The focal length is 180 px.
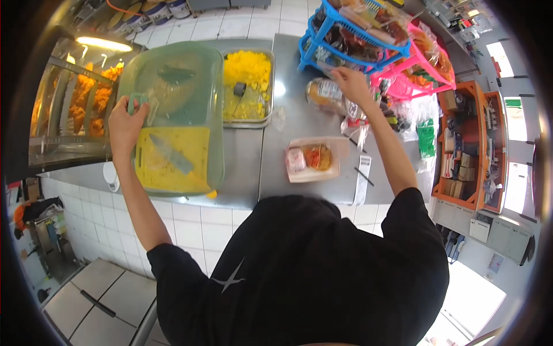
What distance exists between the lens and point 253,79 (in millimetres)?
556

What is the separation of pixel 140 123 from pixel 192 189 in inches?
15.41

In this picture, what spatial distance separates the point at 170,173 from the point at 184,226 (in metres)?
1.11

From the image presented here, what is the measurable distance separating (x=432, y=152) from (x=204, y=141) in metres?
1.14

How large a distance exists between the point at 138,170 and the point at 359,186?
3.100 feet

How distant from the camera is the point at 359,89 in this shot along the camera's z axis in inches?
14.99

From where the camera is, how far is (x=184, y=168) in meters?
0.60

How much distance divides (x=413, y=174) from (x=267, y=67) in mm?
581

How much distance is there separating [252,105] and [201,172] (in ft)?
1.00

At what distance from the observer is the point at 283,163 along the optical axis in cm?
63.3

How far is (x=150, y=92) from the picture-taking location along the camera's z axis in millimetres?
503

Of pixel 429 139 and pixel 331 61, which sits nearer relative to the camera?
pixel 331 61

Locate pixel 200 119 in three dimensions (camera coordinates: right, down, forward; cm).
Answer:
(-28.4, -22.0, 60.2)

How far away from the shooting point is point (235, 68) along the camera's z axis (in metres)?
0.53

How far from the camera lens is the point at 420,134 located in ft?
2.21

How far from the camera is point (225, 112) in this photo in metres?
0.58

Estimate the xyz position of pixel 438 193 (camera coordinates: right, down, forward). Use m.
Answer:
(2.286, 0.226, 1.671)

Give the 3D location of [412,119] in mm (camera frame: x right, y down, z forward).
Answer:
(674, -286, 641)

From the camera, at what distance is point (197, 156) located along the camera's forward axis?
60.5cm
